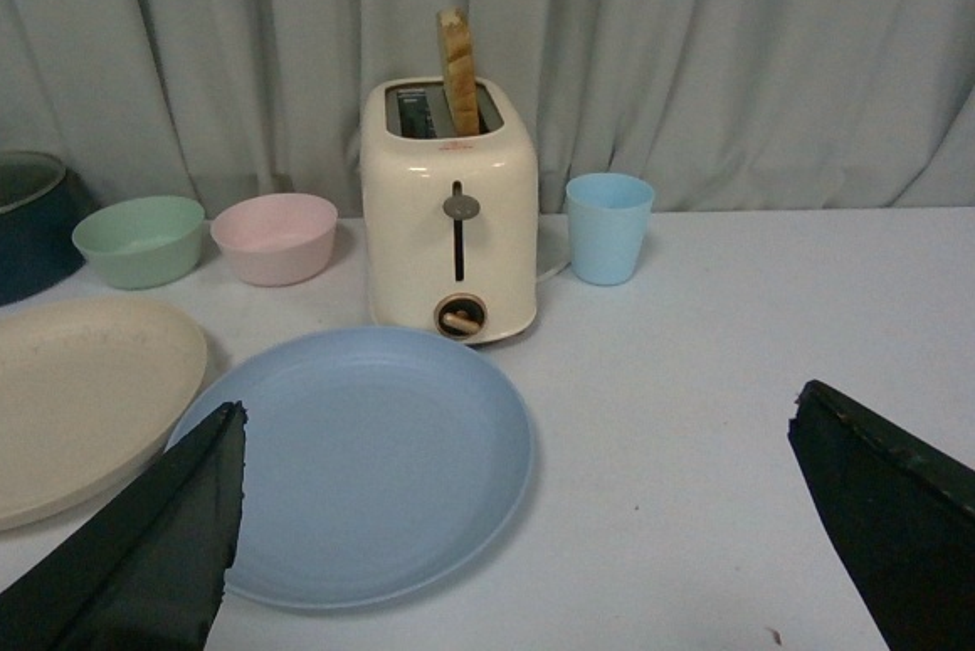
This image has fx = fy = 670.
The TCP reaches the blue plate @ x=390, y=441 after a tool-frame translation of 1.6 inches to the left, 10.2 inches down and 9.7 inches forward.
